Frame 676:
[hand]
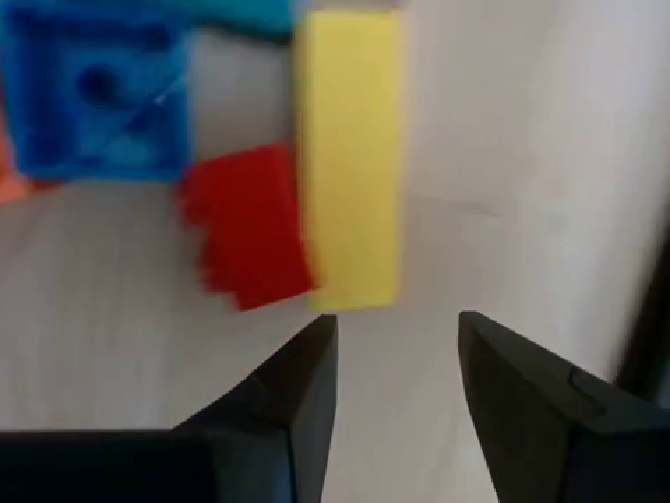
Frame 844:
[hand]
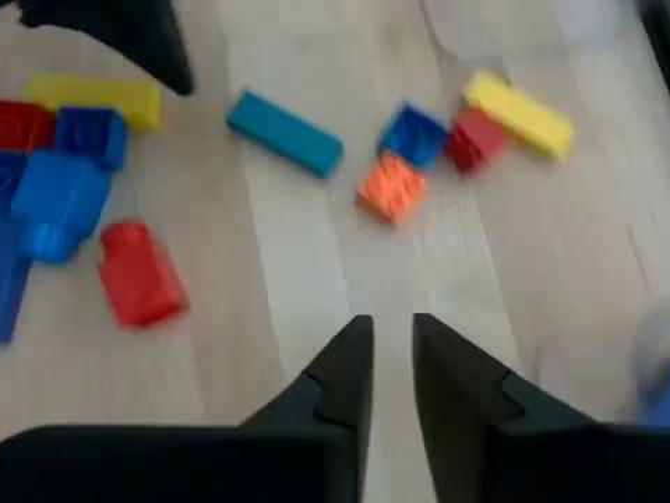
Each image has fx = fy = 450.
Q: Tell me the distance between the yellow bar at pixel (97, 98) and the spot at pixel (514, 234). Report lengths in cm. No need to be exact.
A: 27 cm.
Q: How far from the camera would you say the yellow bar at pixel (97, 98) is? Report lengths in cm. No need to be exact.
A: 28 cm.
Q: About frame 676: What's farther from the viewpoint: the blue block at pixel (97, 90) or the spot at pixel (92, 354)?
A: The spot at pixel (92, 354).
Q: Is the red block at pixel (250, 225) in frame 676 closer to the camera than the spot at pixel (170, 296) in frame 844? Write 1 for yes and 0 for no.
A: 1
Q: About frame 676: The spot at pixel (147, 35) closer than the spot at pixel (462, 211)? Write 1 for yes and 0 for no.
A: 1
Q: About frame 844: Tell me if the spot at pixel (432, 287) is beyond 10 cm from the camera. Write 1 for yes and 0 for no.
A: 1
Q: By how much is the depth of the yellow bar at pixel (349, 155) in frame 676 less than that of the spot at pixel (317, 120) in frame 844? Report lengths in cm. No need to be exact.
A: 19 cm.
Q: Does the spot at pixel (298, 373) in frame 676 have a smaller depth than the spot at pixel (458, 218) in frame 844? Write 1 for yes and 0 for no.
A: 1
